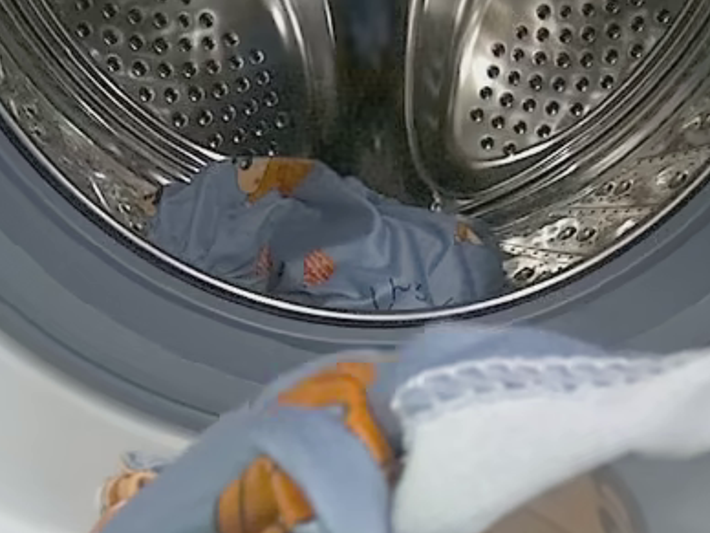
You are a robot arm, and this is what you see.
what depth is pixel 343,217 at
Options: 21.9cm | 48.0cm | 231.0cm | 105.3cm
48.0cm
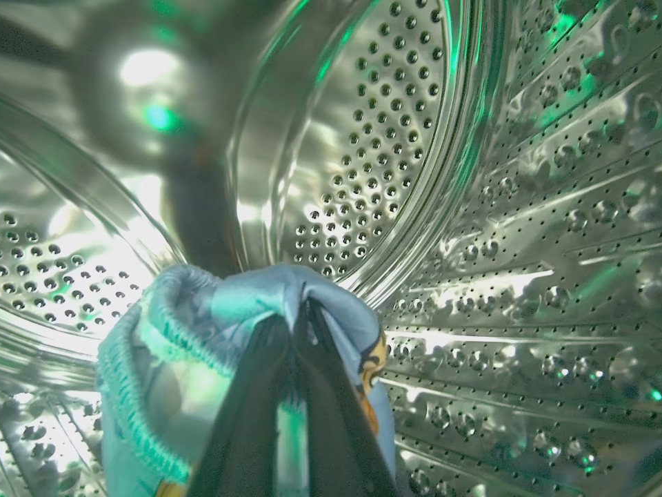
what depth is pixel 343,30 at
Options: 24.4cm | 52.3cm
24.4cm
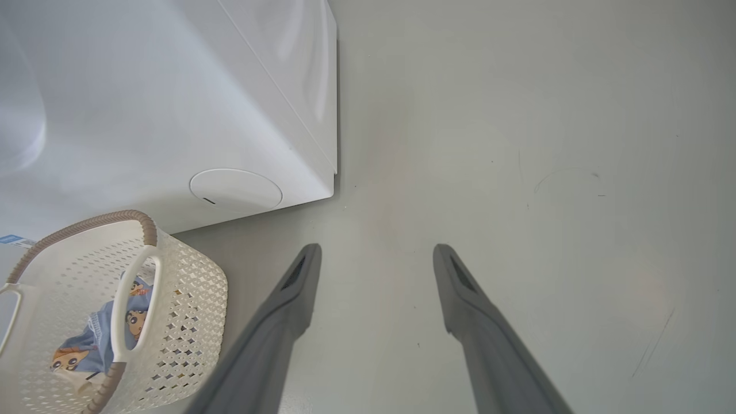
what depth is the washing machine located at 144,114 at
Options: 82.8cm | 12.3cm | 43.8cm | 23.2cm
23.2cm
